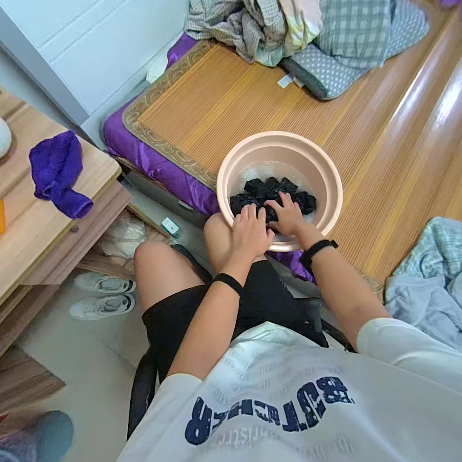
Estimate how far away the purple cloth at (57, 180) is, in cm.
38.4
